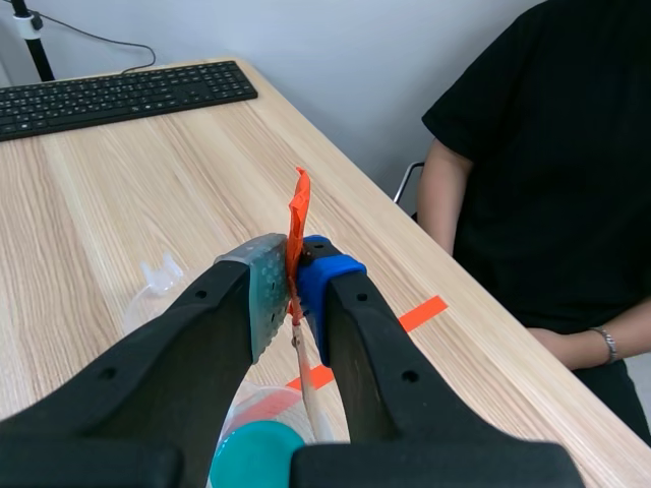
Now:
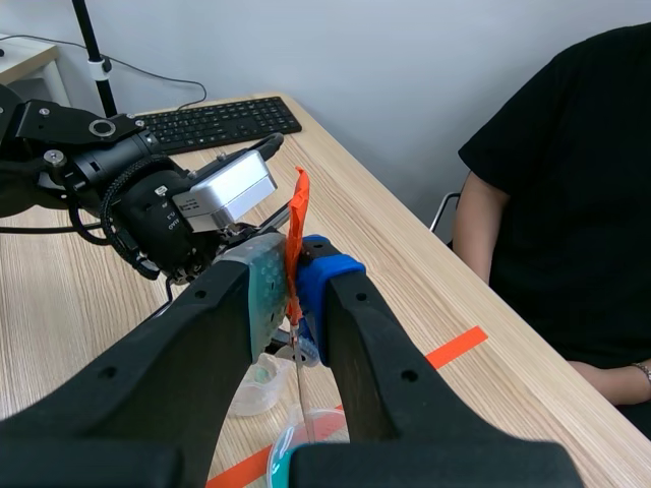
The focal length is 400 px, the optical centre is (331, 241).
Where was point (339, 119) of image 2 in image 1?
[299, 86]
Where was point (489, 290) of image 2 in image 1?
[451, 259]
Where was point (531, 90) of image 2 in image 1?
[494, 52]
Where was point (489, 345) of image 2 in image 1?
[449, 314]
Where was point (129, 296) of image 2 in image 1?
[63, 274]
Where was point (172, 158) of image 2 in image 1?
[115, 126]
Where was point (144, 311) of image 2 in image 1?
[81, 290]
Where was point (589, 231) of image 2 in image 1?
[551, 197]
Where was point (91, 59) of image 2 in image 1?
[17, 14]
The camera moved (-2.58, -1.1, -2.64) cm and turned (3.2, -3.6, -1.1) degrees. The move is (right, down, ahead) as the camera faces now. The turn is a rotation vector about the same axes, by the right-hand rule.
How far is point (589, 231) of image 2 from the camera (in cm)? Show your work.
Same point in image 1: (551, 197)
Lens distortion: small
Corrected for the turn = (551, 197) rotated by (-3.2, 3.6, 1.1) degrees = (585, 223)
Disparity in y = 223 - 231 = -8 px, too small to triangulate
Depth ≈ 58.6 cm
